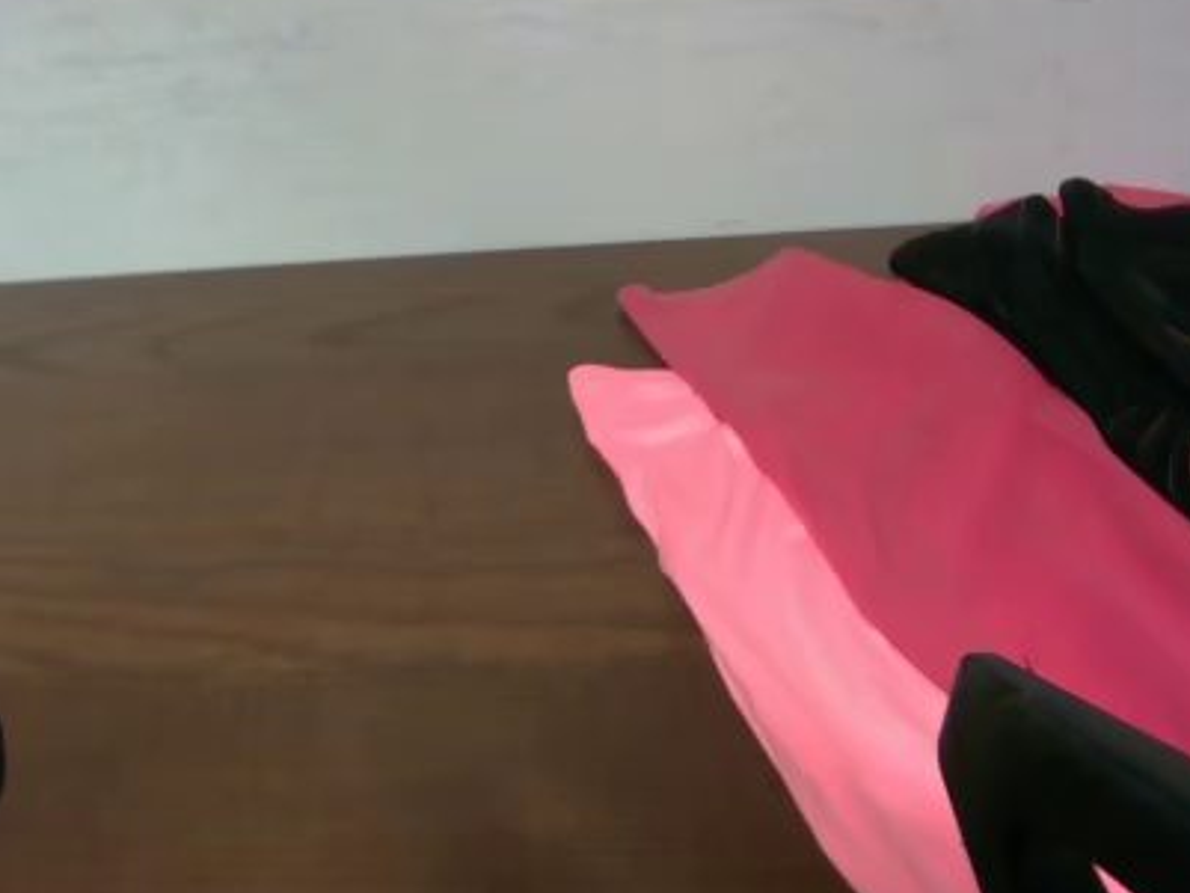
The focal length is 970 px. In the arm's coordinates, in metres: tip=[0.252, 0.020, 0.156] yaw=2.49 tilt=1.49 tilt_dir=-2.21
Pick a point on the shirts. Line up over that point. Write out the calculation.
Shirts: pixel (862, 514)
Where the gripper would land: below the image
Offset right in the image ≈ 0.127 m
Offset up in the image ≈ 0.219 m
Image right, in the arm's axes = (cos(yaw), sin(yaw)) = (cos(2.49), sin(2.49)) = (-0.795, 0.606)
Image up, in the arm's axes = (-sin(yaw), cos(yaw)) = (-0.606, -0.795)
Move = offset right × image right + offset up × image up = 0.127 × (-0.795, 0.606) + 0.219 × (-0.606, -0.795) = (-0.234, -0.097) m
New position = tip + move = (0.252, 0.020) + (-0.234, -0.097) = (0.018, -0.077) m
Length of the move = √((-0.234)² + (-0.097)²) = 0.253 m
Lined up to begin with (within 0.02 m)? 0.253 ≥ 0.02, so no
